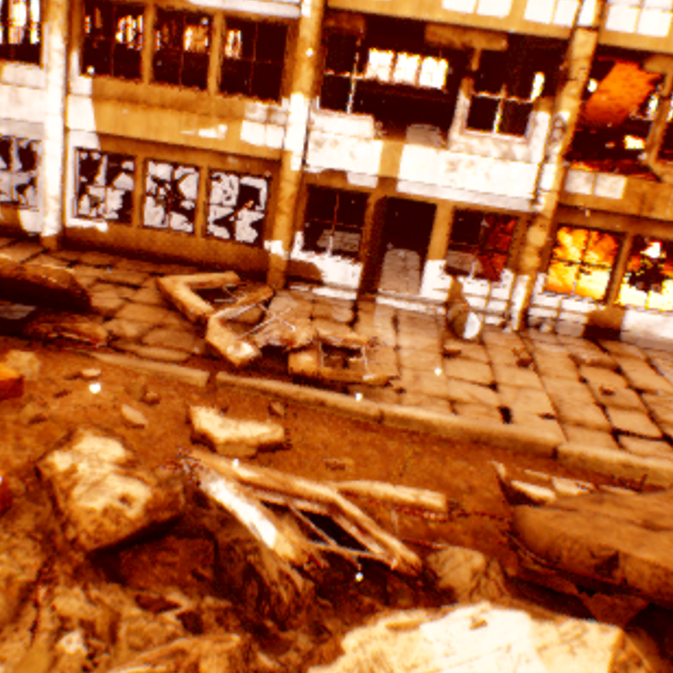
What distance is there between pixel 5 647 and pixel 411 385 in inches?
298

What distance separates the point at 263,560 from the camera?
5.71 meters

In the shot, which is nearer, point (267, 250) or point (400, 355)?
point (400, 355)

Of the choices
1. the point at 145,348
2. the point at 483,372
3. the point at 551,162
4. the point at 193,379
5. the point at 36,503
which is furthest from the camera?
the point at 551,162

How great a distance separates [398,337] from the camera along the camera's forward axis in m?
13.2

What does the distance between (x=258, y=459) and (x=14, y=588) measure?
3318 millimetres

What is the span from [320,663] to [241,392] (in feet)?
20.0

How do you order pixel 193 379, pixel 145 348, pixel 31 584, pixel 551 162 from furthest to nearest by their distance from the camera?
pixel 551 162 > pixel 145 348 > pixel 193 379 > pixel 31 584

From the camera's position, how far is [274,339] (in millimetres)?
11309

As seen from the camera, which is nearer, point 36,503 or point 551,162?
point 36,503

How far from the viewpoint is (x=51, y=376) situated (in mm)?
8998

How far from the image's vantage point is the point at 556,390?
12122 mm

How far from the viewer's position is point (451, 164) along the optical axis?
13.6 m

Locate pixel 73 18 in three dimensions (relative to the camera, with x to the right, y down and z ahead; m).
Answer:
(-5.29, -6.39, 13.11)

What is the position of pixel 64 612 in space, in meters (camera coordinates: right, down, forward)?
(-1.94, 1.92, 5.07)

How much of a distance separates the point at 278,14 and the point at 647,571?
441 inches

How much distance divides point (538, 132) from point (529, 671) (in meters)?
11.3

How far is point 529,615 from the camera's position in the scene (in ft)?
14.6

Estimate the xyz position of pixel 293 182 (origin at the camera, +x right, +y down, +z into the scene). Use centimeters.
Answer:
(-89, -316, 1378)

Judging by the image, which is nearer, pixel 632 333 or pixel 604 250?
pixel 632 333

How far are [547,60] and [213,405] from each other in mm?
31740

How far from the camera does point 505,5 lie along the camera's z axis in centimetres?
1245

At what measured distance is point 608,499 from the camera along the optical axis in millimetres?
7702
